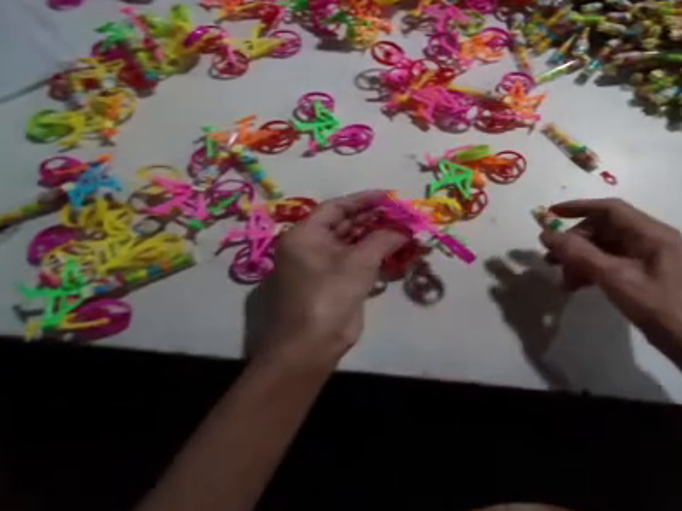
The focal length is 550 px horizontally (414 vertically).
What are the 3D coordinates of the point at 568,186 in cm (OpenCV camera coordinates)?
(17.3, -6.3, 40.0)

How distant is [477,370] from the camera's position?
14.95 inches

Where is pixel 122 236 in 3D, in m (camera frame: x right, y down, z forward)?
(-0.141, -0.024, 0.434)

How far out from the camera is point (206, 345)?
0.413 metres

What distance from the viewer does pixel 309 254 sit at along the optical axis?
330 millimetres

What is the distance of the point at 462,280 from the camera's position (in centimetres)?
39.7

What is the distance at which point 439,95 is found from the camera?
408 millimetres

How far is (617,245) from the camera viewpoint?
1.016 feet

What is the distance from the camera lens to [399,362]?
1.254 feet

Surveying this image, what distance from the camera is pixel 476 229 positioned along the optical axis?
403 millimetres

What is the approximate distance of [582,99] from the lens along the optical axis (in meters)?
0.415

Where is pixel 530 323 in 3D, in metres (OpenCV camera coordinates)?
(0.128, 0.061, 0.385)
